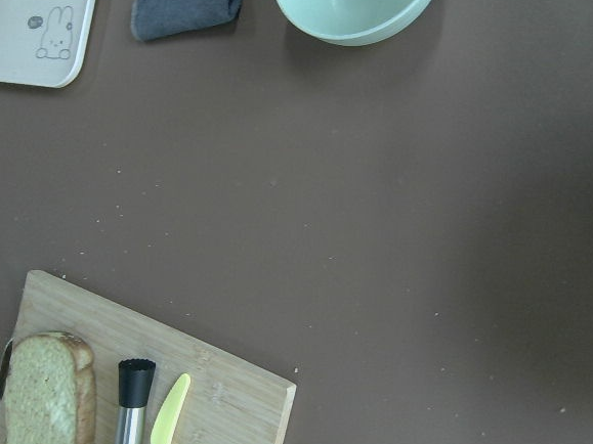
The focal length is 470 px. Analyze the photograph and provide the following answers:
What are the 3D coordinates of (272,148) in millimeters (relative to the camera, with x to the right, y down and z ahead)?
(-21, -65, 415)

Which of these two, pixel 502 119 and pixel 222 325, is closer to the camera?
pixel 502 119

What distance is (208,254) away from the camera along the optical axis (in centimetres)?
43.7

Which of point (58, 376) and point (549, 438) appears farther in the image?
point (58, 376)

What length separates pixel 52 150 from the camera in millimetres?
538

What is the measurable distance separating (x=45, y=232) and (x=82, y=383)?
18.2 centimetres

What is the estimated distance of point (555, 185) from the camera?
0.319 metres

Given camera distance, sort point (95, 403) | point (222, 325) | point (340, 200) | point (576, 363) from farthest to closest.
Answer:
point (95, 403)
point (222, 325)
point (340, 200)
point (576, 363)

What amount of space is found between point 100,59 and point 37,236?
21.2cm

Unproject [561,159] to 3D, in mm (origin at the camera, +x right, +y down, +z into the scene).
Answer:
(179, -43, 319)

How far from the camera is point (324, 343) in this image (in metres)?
0.382

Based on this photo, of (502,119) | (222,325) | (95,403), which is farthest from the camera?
(95,403)

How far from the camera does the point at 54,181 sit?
0.534 meters

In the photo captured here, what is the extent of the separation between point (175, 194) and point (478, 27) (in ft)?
0.983

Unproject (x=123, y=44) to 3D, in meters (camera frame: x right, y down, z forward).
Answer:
(-0.185, -0.190, 0.503)

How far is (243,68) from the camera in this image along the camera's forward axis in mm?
435

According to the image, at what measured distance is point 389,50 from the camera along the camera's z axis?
37.5 cm

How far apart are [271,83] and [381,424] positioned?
29.5 centimetres

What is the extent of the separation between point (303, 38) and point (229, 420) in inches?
13.00

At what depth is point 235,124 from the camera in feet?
1.427

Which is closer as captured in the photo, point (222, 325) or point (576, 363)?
point (576, 363)

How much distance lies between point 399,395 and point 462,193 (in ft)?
0.511

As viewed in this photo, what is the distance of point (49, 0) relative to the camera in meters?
0.558
